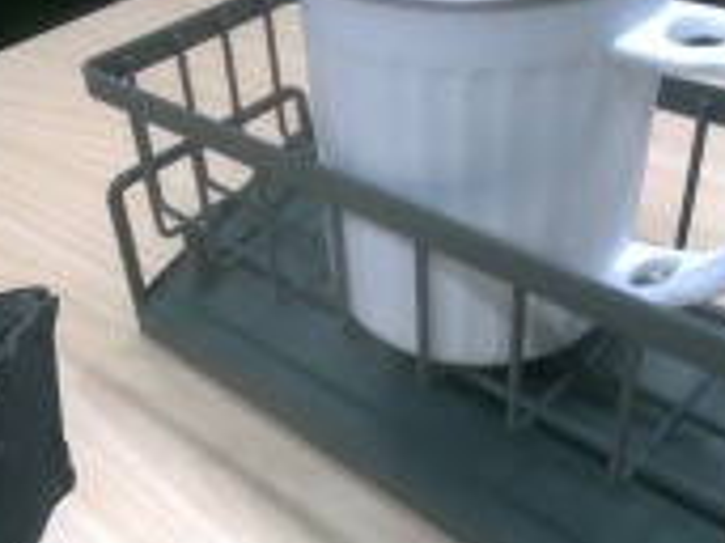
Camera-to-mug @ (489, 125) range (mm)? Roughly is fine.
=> 189 millimetres
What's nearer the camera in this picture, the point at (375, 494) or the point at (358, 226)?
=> the point at (358, 226)
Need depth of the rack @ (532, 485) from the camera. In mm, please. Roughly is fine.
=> 244 millimetres
